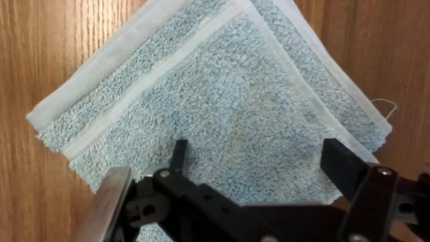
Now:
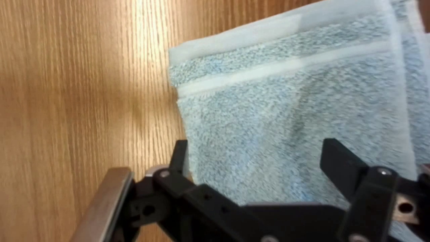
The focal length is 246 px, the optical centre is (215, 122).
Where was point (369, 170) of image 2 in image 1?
on the gripper
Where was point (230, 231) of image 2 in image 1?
on the gripper
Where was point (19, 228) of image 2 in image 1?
out of view
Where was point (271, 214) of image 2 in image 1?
on the gripper
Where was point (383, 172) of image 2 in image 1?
on the gripper
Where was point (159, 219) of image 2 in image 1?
on the gripper
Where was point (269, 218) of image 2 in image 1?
on the gripper
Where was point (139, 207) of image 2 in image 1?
on the gripper
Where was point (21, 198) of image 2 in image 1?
out of view
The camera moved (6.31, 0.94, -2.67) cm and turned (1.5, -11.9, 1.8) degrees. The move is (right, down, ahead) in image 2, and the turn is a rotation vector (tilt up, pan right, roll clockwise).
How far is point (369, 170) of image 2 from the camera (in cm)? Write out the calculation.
Match in image 1: it moves with the camera, so can't triangulate
Estimated depth ≈ 11.0 cm
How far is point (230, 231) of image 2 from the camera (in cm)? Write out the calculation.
Match in image 1: it moves with the camera, so can't triangulate
Estimated depth ≈ 7.2 cm
